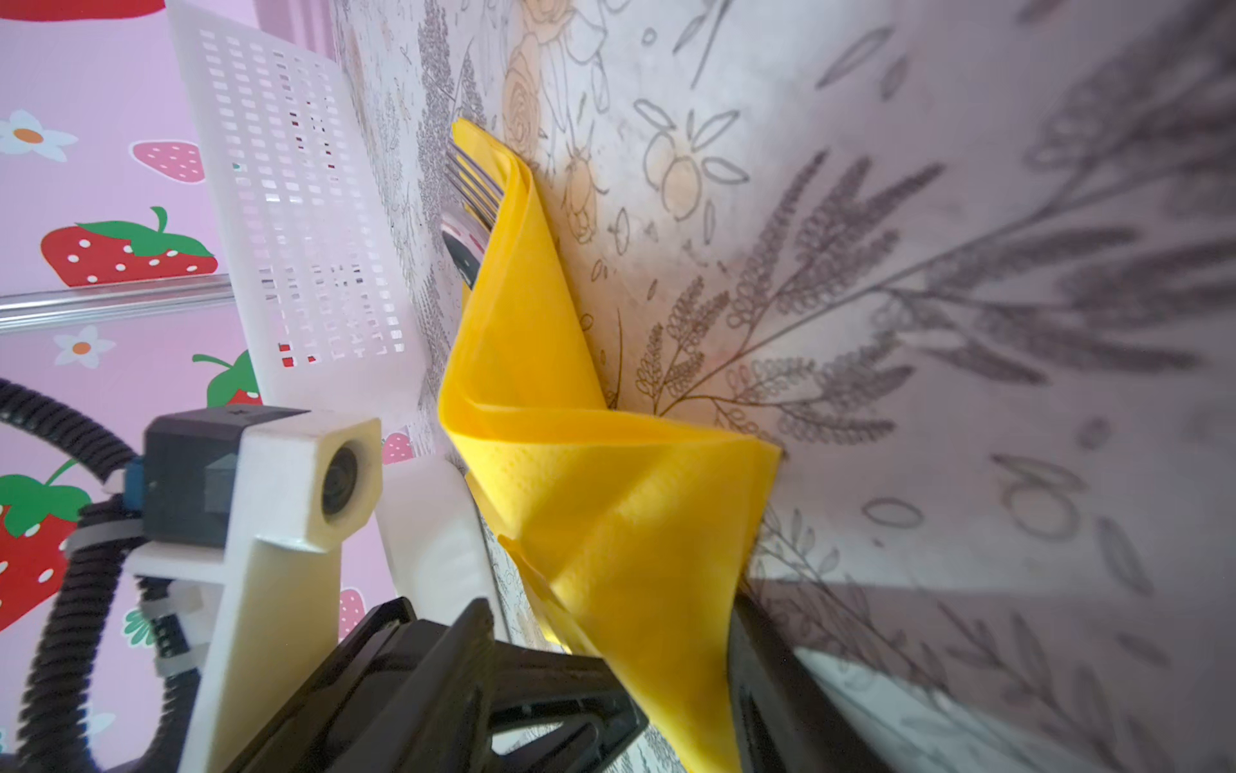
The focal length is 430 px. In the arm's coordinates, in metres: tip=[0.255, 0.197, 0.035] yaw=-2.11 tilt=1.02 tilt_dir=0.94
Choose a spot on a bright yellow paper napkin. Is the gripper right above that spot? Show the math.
Bright yellow paper napkin: at (620, 503)
Where the gripper would land: (617, 618)
Error right in the picture ~ -0.002 m
Error up in the picture ~ 0.027 m
Picture right, in the arm's axes = (cos(yaw), sin(yaw)) = (cos(-2.11), sin(-2.11)) = (-0.513, -0.858)
Picture up, in the arm's axes = (-sin(yaw), cos(yaw)) = (0.858, -0.513)
Move = error right * picture right + error up * picture up = -0.002 * (-0.513, -0.858) + 0.027 * (0.858, -0.513) = (0.024, -0.012) m
New position = tip + move = (0.255, 0.197) + (0.024, -0.012) = (0.279, 0.185) m
Length of the move = sqrt(0.024**2 + (-0.012)**2) = 0.027 m
Lined up (within 0.02 m)? 0.027 >= 0.02, so no
